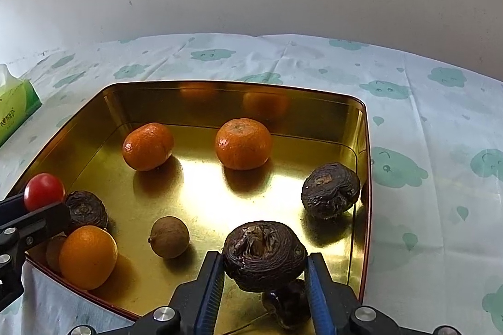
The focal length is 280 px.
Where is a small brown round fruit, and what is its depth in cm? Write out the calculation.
Position in the image: (170, 238)
Edge pixels: (159, 218), (178, 256)
Size in pixels = √((178 − 159)² + (256 − 218)²) = 42 px
Actual size ≈ 2.5 cm
Distance = focal length × actual size / size in pixels = 280 × 2.5 / 42 = 16.7 cm
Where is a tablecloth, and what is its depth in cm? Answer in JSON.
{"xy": [496, 161], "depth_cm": 21.4}
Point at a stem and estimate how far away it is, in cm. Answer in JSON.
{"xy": [245, 326], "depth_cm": 14.1}
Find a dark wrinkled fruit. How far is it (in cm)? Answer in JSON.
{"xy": [264, 254], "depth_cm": 11.3}
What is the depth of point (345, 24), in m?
0.461
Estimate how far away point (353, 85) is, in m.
0.301
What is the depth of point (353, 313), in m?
0.077
